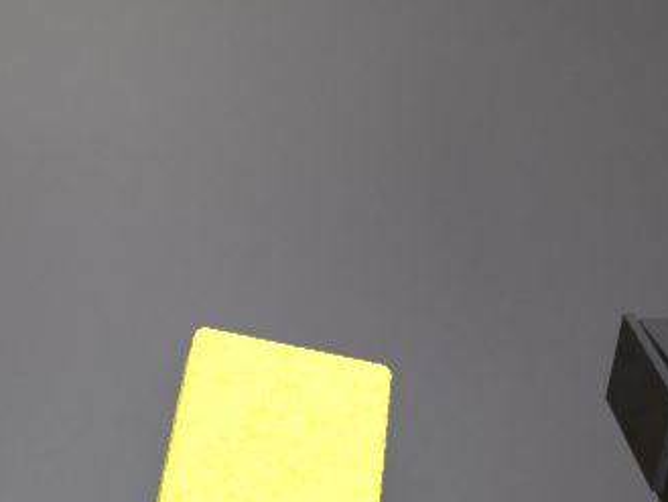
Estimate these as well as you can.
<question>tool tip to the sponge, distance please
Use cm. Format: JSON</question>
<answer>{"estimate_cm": 9.6}</answer>
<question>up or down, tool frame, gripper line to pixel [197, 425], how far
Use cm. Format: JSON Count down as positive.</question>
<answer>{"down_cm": 7.1}</answer>
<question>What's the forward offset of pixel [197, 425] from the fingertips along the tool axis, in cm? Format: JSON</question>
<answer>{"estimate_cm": 6.1}</answer>
